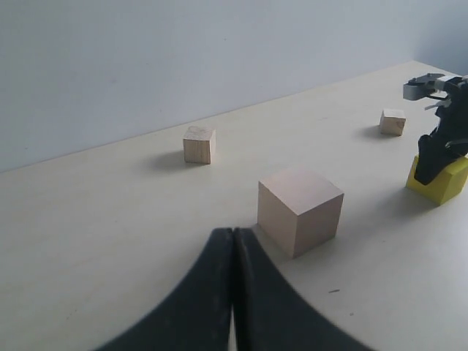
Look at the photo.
- width of the smaller pale wood cube seen at <199, 145> in scene: 5.8 centimeters
- depth to the largest pale wood cube seen at <300, 210>: 43.4 centimeters
- farthest of the yellow cube seen at <442, 180> and the smaller pale wood cube seen at <199, 145>: the smaller pale wood cube
- the tiny pale cube seen at <393, 121> z distance from camera: 72.4 centimeters
